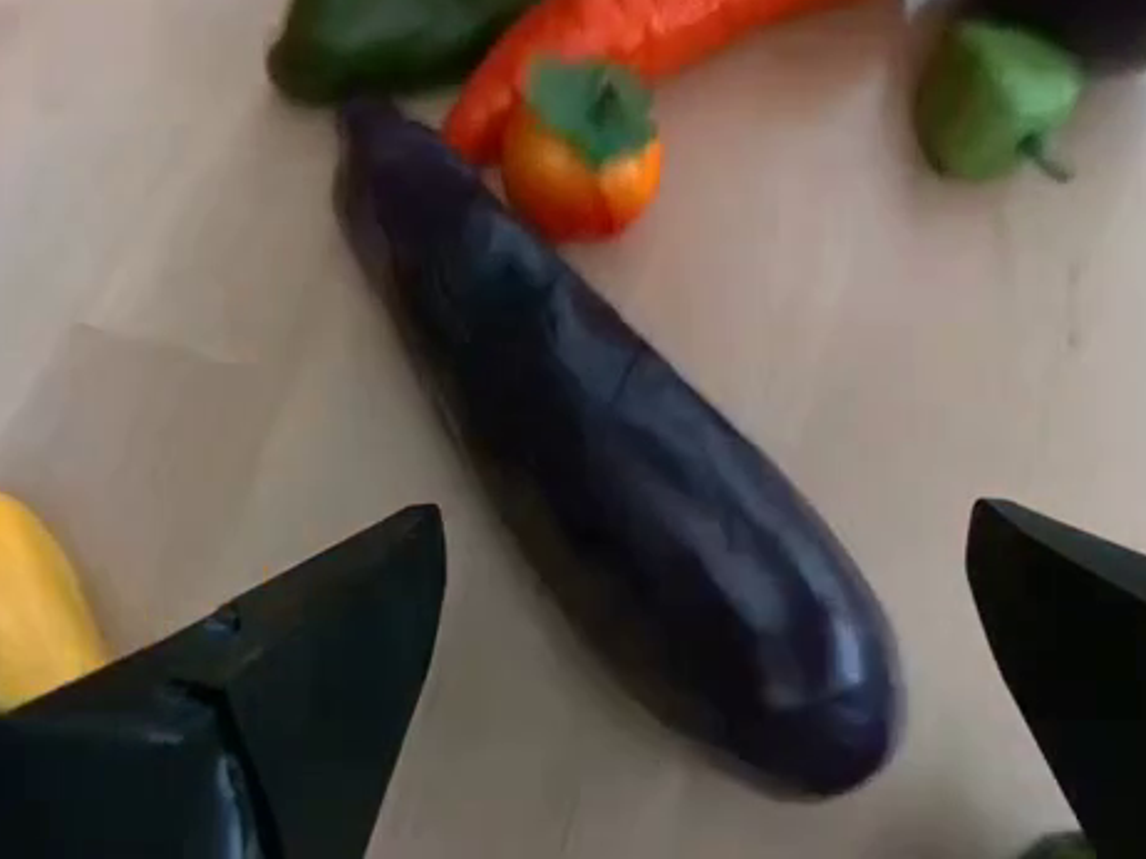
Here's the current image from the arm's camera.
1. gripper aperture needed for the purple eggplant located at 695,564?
Approximately 0.04 m.
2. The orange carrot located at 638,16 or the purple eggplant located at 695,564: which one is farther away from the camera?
The orange carrot.
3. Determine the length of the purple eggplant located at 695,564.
Approximately 0.15 m.
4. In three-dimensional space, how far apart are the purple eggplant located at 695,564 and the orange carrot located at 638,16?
Approximately 0.12 m.
